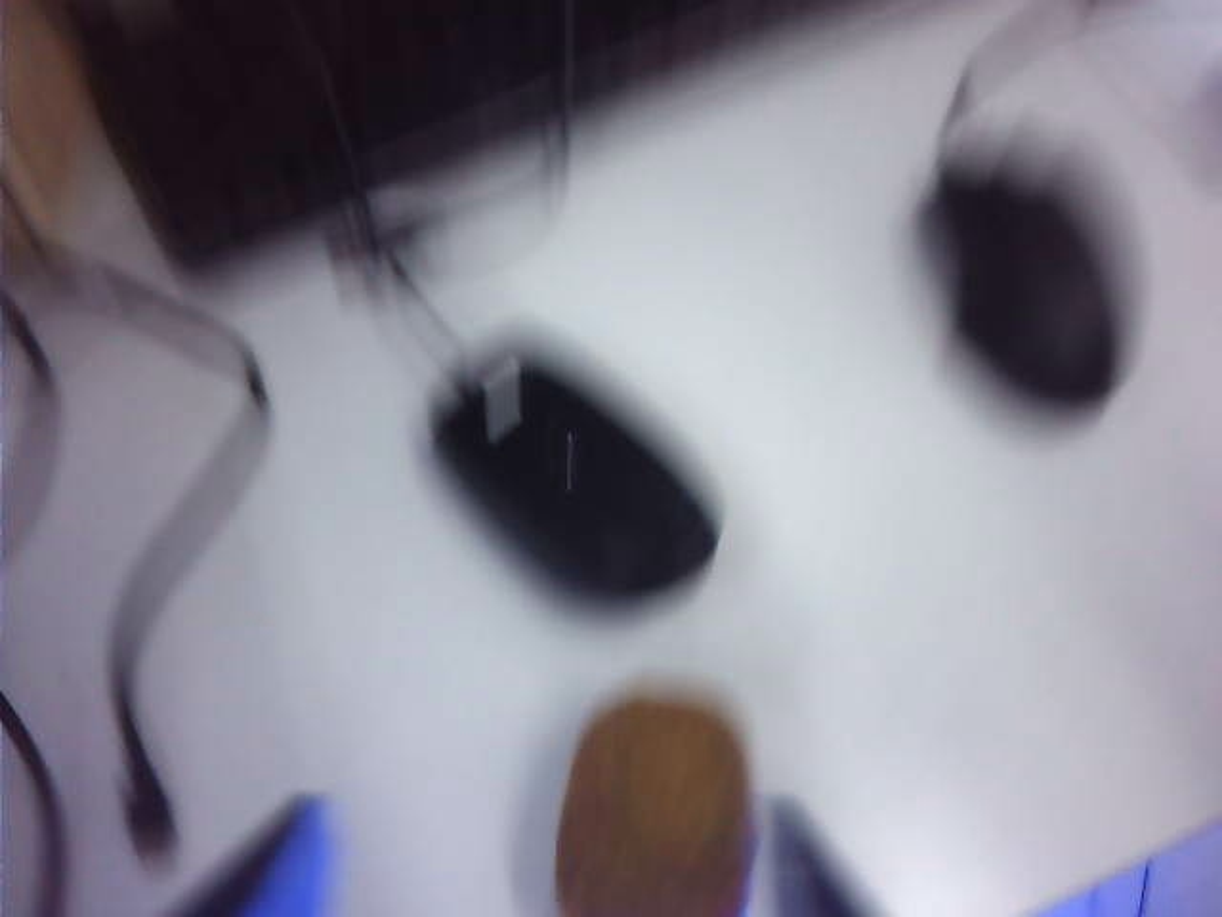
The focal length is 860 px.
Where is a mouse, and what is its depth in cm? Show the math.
Position in the image: (569, 482)
Edges: (514, 544), (630, 428)
Size in pixels = √((630 - 514)² + (544 - 428)²) = 164 px
Actual size ≈ 5.5 cm
Depth = focal length · actual size / size in pixels = 860 · 5.5 / 164 = 28.8 cm
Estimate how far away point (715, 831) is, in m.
0.220
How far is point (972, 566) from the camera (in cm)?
31.3
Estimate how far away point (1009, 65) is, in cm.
43.9
